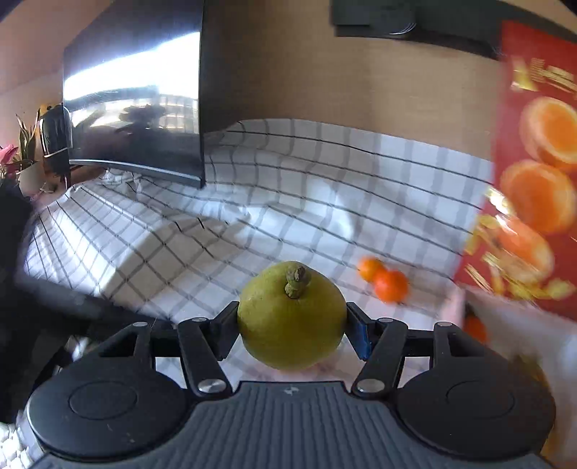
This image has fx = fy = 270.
(1) Give the depth of pixel (x=456, y=350) relative to the camera.
Solution: Around 6.9 cm.
(2) Judging by depth only, is pixel (x=472, y=84) nearer to the viewer than pixel (x=478, y=350)? Answer yes or no.
Solution: No.
(3) please estimate depth for pixel (x=161, y=174)
Solution: Around 40.7 cm.
(4) How much larger is the depth of pixel (x=184, y=59) than that of pixel (x=302, y=451)?
Solution: Around 24.8 cm.
(5) Guess how far pixel (x=120, y=347) is from the lens.
Solution: Around 6.8 cm.
(6) Work out how far pixel (x=456, y=350) is from pixel (x=472, y=84).
Solution: Around 33.0 cm.
